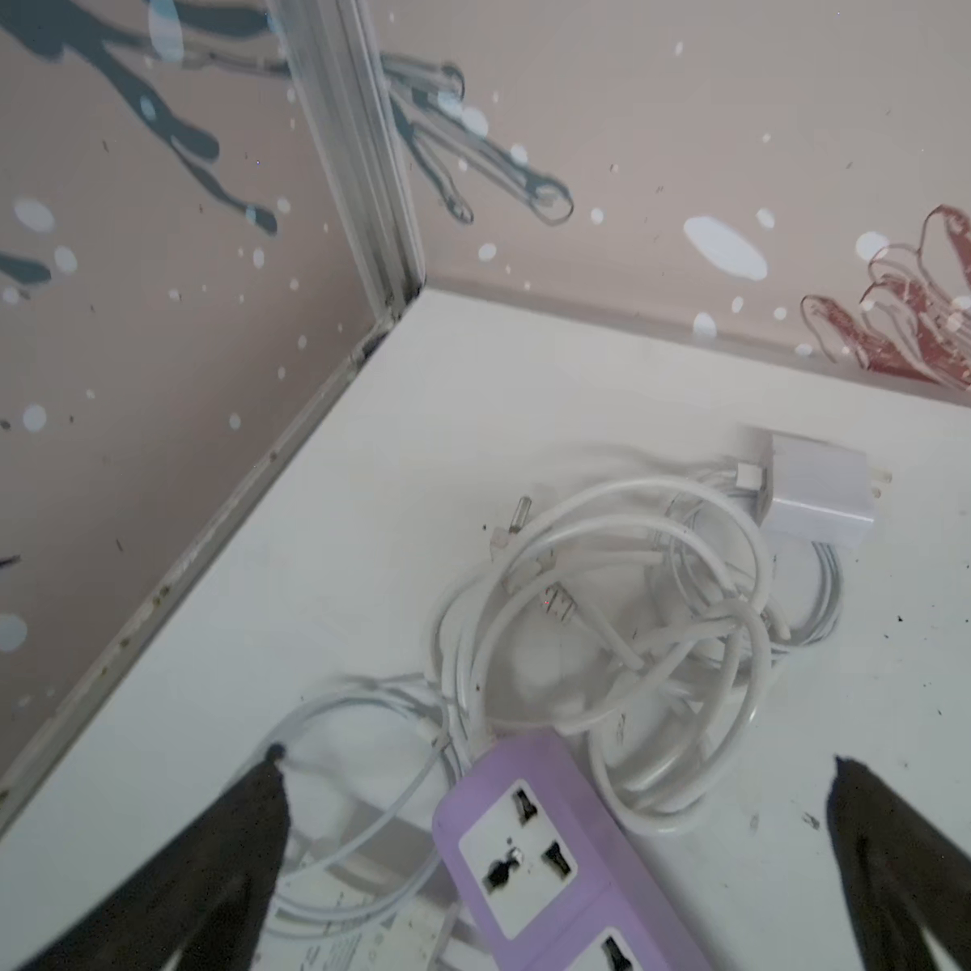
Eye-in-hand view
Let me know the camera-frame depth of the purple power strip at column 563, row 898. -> around 182 mm
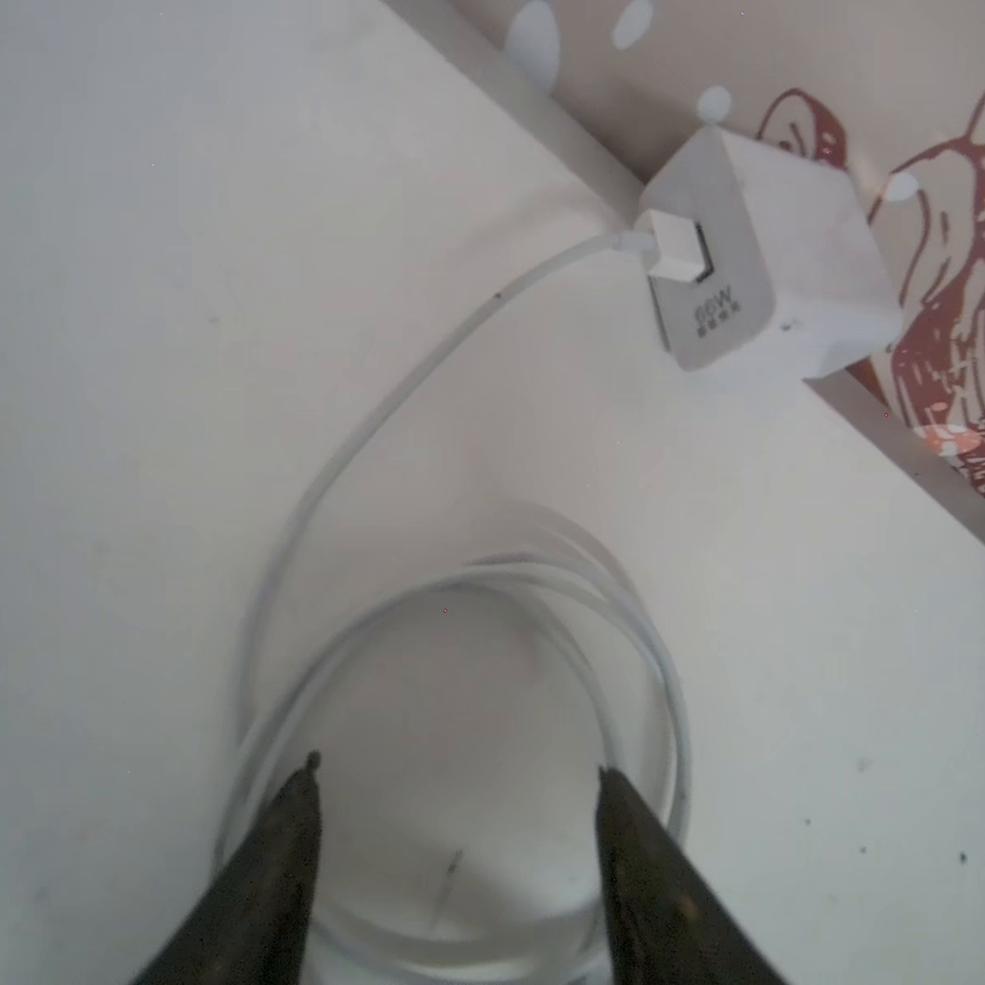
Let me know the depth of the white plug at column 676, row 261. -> around 126 mm
